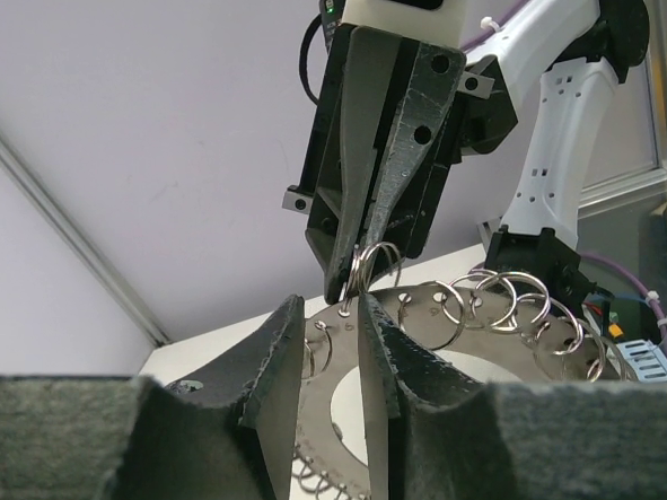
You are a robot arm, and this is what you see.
Judging by eye, the surface at <224, 255> is 33.8 inches from the camera.
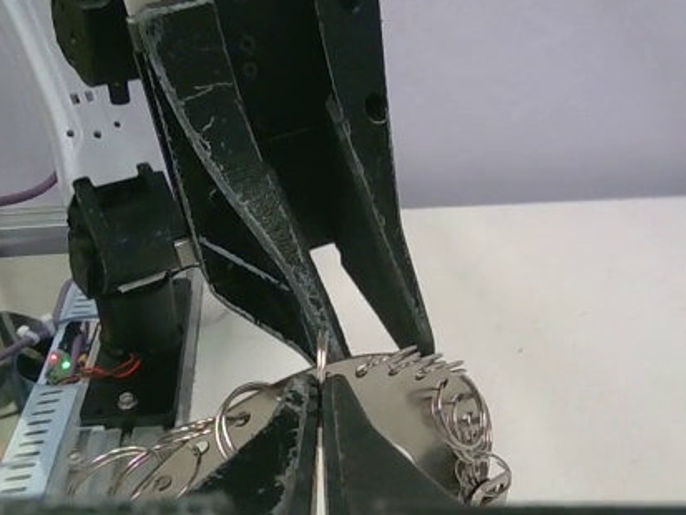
Judging by eye, the surface at <333, 346> is 7.2 inches from the camera.
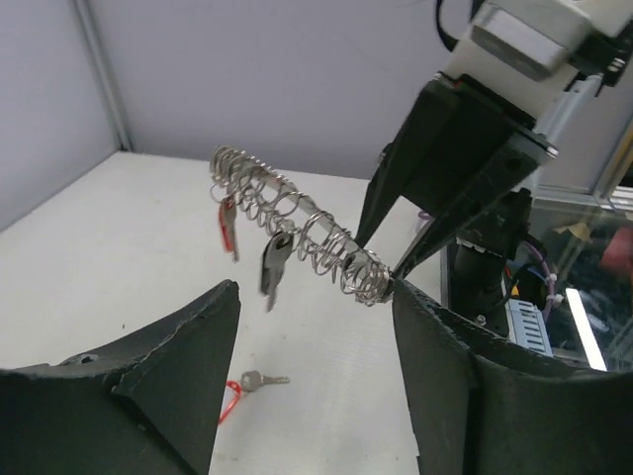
Judging by eye, the surface at <105, 310> is 19.8 inches from the camera.
